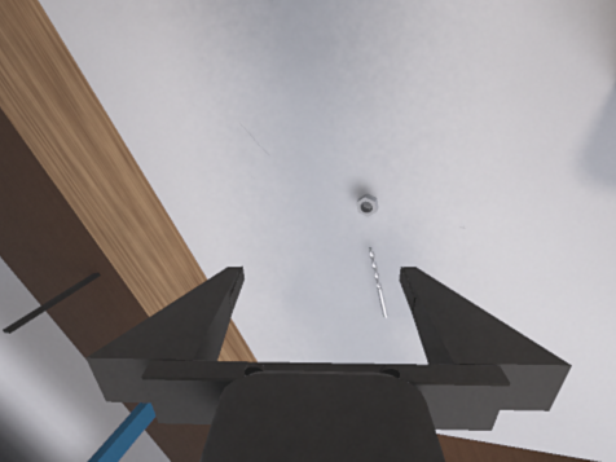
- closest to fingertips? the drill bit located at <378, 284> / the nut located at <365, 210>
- It would be the nut.
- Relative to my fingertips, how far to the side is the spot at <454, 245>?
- I'd say 8.8 cm to the right.
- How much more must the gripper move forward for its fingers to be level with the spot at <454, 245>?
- Approx. 6.2 cm.
